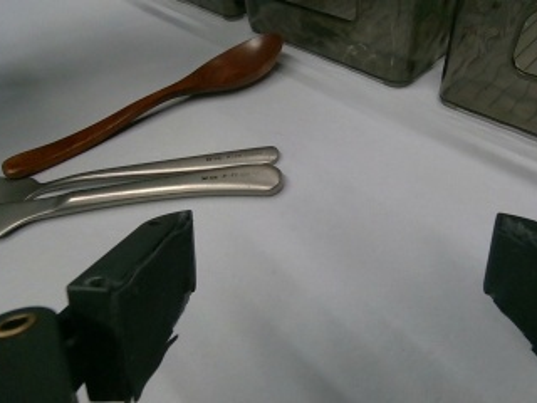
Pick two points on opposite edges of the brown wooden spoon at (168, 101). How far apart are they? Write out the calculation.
Actual size ≈ 17.4 cm
Edges: (15, 177), (281, 45)
Size in the image = √((281 − 15)² + (177 − 45)²) = 297 px
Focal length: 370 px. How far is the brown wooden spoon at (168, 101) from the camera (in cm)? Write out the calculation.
Distance from the camera = focal length × actual size / size in the image = 370 × 17.4 / 297 = 21.7 cm
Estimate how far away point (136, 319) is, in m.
0.064
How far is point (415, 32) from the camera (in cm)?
20.2
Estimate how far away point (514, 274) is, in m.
0.081
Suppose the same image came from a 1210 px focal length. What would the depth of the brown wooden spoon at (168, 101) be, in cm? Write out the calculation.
Distance from the camera = focal length × actual size / size in the image = 1210 × 17.4 / 297 = 70.9 cm
